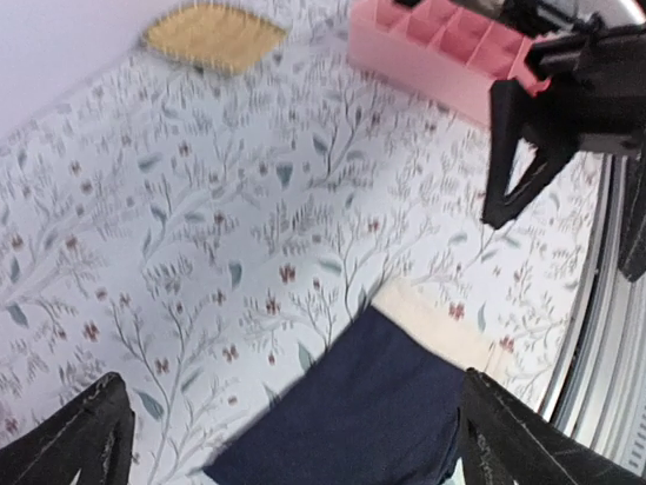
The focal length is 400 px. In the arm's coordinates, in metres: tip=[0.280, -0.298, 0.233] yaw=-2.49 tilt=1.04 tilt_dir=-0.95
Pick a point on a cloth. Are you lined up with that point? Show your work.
Cloth: pixel (370, 419)
Where the gripper would land if lowered straight down: (278, 426)
Gap right in the image ~ 0.076 m
Gap up in the image ~ 0.004 m
Image right, in the arm's axes = (cos(yaw), sin(yaw)) = (cos(-2.49), sin(-2.49)) = (-0.795, -0.606)
Image up, in the arm's axes = (-sin(yaw), cos(yaw)) = (0.606, -0.795)
Move = gap right * image right + gap up * image up = 0.076 * (-0.795, -0.606) + 0.004 * (0.606, -0.795) = (-0.058, -0.049) m
New position = tip + move = (0.280, -0.298) + (-0.058, -0.049) = (0.222, -0.347) m
Length of the move = sqrt((-0.058)**2 + (-0.049)**2) = 0.076 m
Lined up (within 0.02 m)? 0.076 >= 0.02, so no
